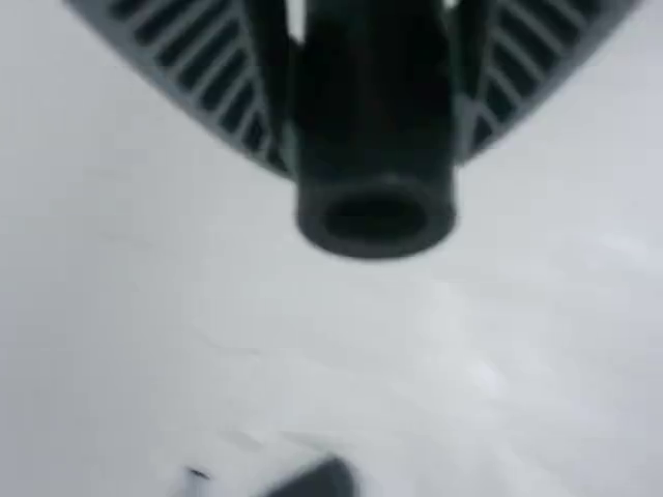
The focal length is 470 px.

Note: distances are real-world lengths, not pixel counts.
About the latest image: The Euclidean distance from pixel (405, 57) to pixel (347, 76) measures 10 mm.
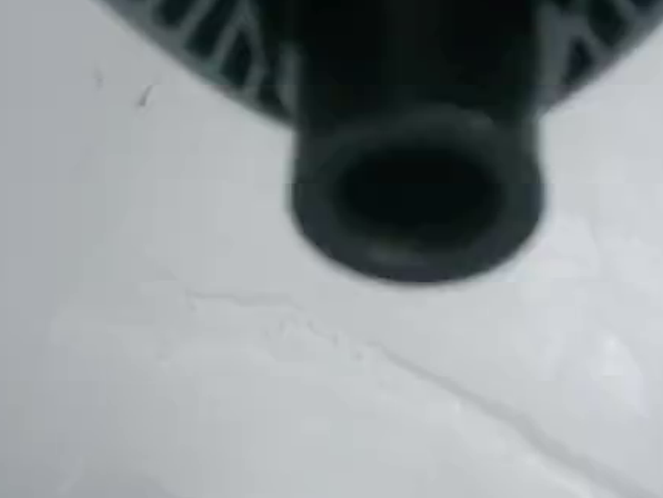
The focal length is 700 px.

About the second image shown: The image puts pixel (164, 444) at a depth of 285 mm.
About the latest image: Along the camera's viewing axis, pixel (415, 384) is 280 mm out.
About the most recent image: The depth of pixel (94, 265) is 289 mm.
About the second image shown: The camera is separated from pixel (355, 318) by 282 mm.
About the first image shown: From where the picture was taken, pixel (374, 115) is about 80 mm away.
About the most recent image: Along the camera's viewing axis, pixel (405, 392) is 280 mm out.
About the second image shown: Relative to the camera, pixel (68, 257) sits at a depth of 290 mm.
